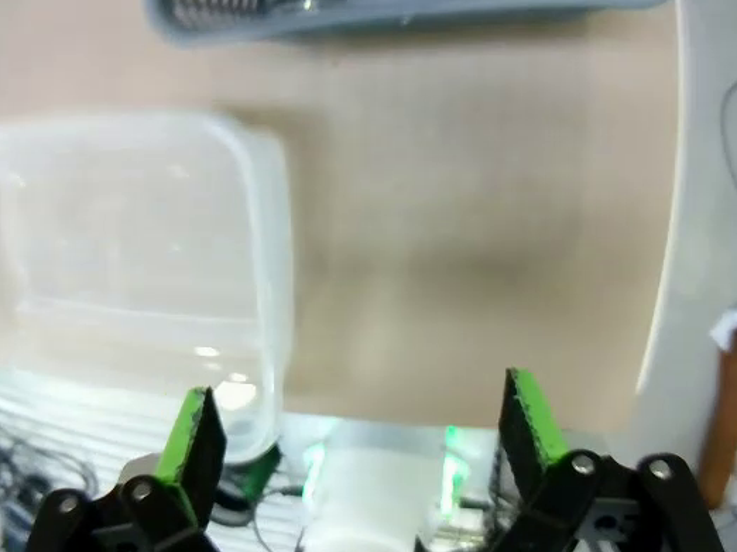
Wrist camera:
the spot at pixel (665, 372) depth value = 113.0 centimeters
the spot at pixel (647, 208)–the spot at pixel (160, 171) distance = 33.2 centimeters
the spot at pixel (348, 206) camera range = 32.7 centimeters
